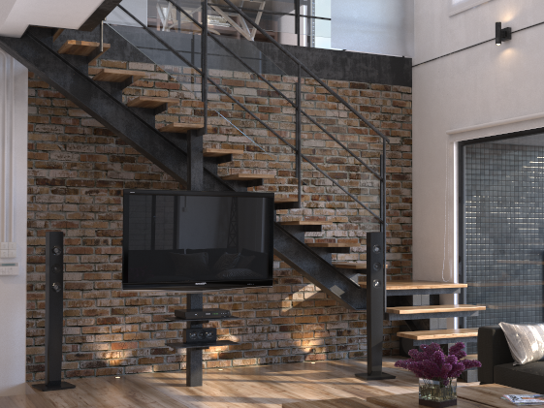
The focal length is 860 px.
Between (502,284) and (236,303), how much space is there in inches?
92.5

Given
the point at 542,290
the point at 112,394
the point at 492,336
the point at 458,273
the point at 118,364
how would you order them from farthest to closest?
the point at 458,273
the point at 118,364
the point at 542,290
the point at 112,394
the point at 492,336

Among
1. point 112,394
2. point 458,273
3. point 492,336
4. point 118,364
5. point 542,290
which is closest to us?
point 492,336

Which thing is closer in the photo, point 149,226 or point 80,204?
point 149,226

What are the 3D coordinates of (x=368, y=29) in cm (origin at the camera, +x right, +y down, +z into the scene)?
(94, -169, 829)

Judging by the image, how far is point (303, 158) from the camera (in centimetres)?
696

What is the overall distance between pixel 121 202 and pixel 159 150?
2.11 ft

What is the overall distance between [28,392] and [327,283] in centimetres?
262

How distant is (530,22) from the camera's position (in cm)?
692

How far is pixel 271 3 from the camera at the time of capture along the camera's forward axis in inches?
318

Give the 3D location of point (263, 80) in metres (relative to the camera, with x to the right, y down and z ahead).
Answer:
(-0.07, -0.98, 6.84)

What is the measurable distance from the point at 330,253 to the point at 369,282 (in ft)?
1.92

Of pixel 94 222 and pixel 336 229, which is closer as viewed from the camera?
pixel 94 222

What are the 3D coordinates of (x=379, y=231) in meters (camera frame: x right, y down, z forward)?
(0.91, 0.23, 7.22)

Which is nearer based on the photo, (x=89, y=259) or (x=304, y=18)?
(x=89, y=259)

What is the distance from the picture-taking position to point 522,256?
7.07m

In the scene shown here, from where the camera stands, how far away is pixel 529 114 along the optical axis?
6.85 meters

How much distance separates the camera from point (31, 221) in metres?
7.04

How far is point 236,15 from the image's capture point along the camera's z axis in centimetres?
793

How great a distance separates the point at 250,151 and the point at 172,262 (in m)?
1.69

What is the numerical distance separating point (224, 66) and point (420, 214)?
2722mm

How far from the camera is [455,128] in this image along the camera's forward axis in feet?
25.8

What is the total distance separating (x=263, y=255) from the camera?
681 cm
